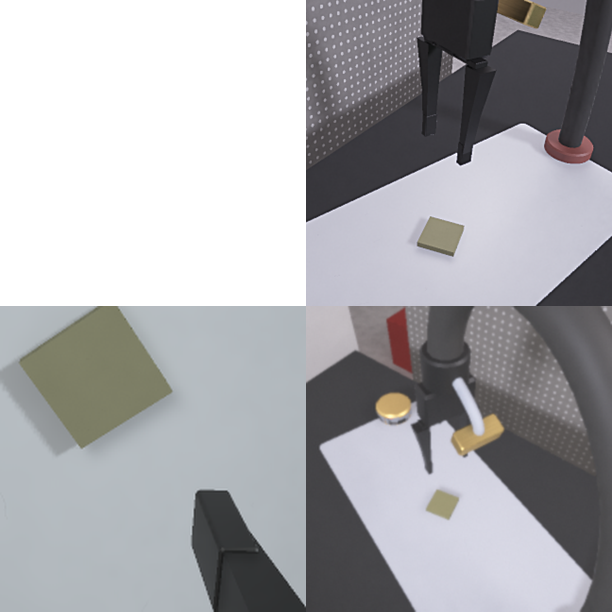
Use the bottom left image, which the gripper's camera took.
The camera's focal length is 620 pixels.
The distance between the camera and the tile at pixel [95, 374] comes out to 0.287 m.
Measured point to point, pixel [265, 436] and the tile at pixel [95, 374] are 0.091 m apart.
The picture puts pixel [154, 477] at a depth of 0.321 m.
